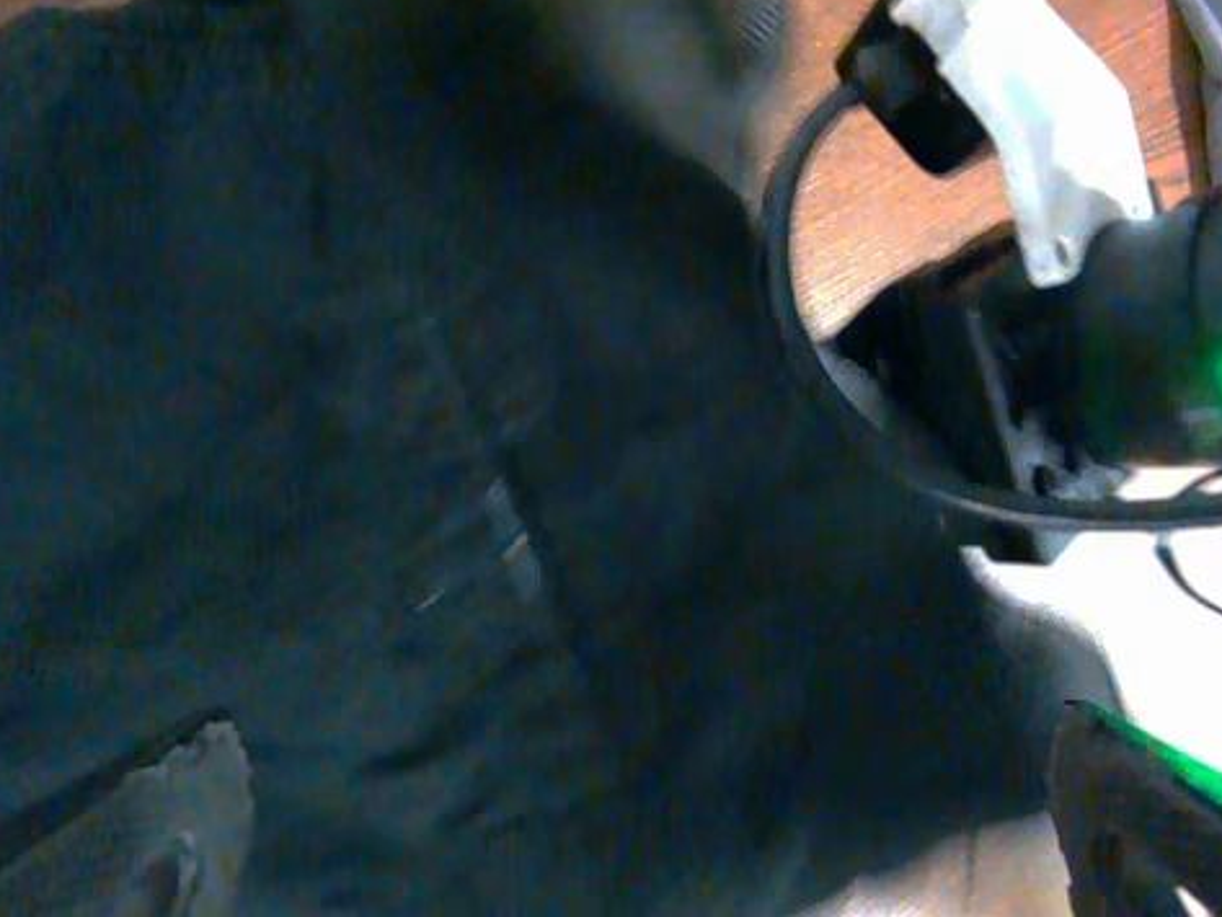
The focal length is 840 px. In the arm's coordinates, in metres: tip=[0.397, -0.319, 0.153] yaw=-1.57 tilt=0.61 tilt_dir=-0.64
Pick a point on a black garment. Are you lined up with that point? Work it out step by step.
Black garment: at (326, 443)
Going straight down, the gripper lands at: (436, 577)
Error right in the image ≈ -0.030 m
Error up in the image ≈ 0.039 m
Image right, in the arm's axes = (cos(yaw), sin(yaw)) = (cos(-1.57), sin(-1.57)) = (0.001, -1.000)
Image up, in the arm's axes = (-sin(yaw), cos(yaw)) = (1.000, 0.001)
Move = error right × image right + error up × image up = -0.030 × (0.001, -1.000) + 0.039 × (1.000, 0.001) = (0.039, 0.030) m
New position = tip + move = (0.397, -0.319) + (0.039, 0.030) = (0.436, -0.289) m
Length of the move = √(0.039² + 0.030²) = 0.049 m
Lined up (within 0.02 m)? 0.049 ≥ 0.02, so no
